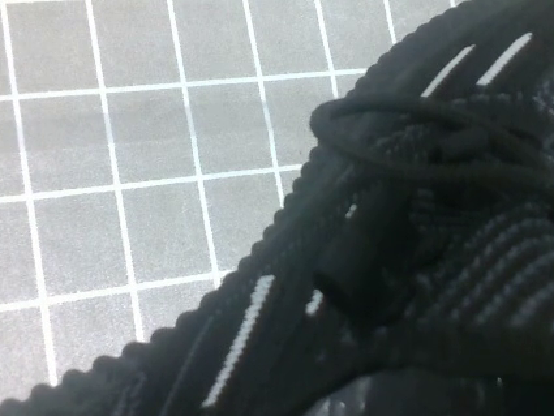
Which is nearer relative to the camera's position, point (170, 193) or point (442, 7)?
point (170, 193)

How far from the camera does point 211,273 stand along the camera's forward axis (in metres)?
0.378

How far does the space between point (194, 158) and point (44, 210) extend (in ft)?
0.244

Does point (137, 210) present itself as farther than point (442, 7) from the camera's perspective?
No

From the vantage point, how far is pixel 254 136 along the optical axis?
0.398 metres

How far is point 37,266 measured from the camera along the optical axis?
0.361 m

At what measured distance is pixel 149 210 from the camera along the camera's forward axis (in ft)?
1.240

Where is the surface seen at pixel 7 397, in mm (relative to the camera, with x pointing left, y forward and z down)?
(117, 345, 82)

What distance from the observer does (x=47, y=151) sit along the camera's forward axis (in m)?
0.373

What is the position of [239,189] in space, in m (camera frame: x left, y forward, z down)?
(0.019, 0.390, -0.009)

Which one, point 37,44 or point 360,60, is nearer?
point 37,44

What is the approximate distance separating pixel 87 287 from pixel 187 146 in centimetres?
8.3

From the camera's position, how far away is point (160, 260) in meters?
0.374

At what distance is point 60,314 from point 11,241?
1.57 inches

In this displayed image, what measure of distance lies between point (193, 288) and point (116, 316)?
0.123ft

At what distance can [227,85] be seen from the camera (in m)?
0.401

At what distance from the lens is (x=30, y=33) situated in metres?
0.384
